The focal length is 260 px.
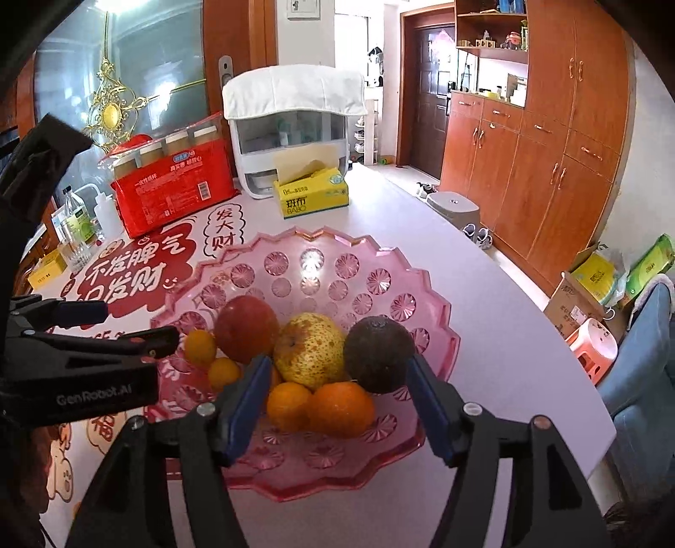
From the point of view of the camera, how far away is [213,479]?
0.149 ft

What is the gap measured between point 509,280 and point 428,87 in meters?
2.99

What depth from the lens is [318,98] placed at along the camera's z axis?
1.331 feet

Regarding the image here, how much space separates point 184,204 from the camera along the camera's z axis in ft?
1.60

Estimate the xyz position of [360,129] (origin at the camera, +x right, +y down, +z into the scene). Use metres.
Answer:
(0.283, -2.094, 2.879)

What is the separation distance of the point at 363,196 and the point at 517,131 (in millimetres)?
1469

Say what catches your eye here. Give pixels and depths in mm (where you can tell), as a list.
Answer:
- pink bowl (435, 337): 204 mm
- oranges (342, 407): 152 mm
- cabinets (549, 169)

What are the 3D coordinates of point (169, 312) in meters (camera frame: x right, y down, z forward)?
(-0.168, 0.022, 0.218)

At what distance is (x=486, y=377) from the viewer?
0.23 meters

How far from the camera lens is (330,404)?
15.5 cm

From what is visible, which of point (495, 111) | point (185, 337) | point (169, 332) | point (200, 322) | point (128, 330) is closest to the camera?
point (169, 332)

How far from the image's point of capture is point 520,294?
0.31 metres

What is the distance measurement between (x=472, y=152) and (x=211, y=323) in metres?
2.03

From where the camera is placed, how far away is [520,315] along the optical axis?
288 millimetres

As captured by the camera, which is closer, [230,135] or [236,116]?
[236,116]

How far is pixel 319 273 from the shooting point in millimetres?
303

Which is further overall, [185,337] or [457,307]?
[457,307]

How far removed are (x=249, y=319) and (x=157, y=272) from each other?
287mm
